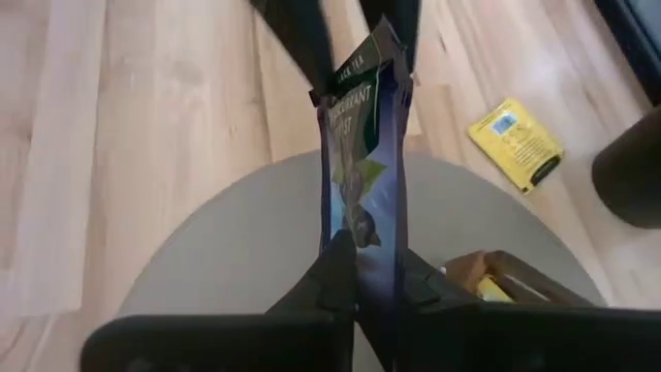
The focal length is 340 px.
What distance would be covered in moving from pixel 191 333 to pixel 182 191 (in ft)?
0.809

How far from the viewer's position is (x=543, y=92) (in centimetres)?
33.2

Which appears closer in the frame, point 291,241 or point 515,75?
point 291,241

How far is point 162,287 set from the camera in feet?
0.768

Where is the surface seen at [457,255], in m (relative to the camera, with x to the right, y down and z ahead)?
(0.102, 0.053, 0.264)

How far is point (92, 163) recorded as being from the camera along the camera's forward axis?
261 millimetres

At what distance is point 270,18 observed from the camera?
0.114 m

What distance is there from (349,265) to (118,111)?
28.1cm

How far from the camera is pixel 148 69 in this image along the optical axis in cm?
29.5

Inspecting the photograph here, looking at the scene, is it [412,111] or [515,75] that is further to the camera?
[515,75]

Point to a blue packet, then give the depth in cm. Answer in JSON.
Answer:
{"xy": [360, 186], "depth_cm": 9.5}

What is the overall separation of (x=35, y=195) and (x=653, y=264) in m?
0.496

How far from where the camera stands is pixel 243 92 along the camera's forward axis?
11.68 inches

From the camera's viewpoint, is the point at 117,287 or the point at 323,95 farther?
the point at 117,287

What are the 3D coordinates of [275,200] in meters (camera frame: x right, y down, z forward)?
(-0.042, 0.010, 0.265)

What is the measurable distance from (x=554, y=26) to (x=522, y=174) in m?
0.199

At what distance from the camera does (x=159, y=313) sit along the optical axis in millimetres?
228

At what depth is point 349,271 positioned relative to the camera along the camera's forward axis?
7.6 cm
